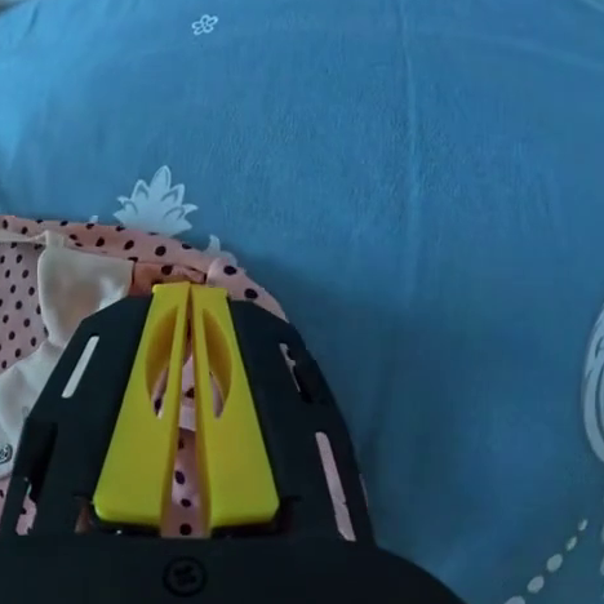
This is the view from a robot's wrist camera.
The Euclidean distance from the surface at (482,492) to the surface at (253,488) measures 14.4 cm.
Measured from the camera, the surface at (142,479) is 5.8 cm away.
The estimated depth of the surface at (482,492) from the camera is 15.4 cm.
Comparing how far the surface at (399,354) and the surface at (294,453) are from the camera, the nearer is the surface at (294,453).
Relative to the camera, the surface at (296,119) sits at a depth of 19.4 cm.
